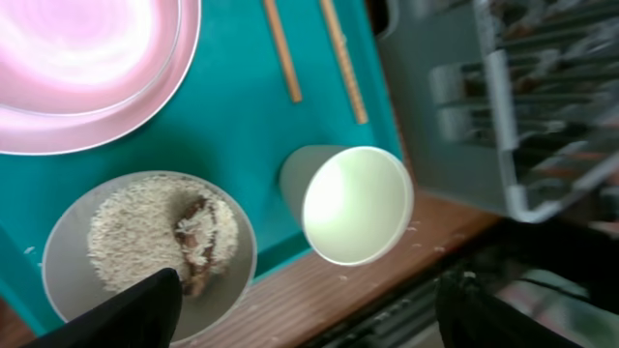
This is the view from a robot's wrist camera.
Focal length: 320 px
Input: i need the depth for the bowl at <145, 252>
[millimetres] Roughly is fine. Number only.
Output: 221
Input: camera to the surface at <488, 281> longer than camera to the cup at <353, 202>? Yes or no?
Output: yes
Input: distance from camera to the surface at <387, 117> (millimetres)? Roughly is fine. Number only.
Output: 272
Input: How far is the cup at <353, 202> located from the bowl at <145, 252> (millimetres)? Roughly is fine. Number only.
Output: 158
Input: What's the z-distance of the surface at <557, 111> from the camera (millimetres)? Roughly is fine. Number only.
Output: 286
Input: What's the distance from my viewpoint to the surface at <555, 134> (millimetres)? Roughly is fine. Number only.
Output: 319
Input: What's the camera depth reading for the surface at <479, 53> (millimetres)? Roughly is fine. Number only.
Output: 195
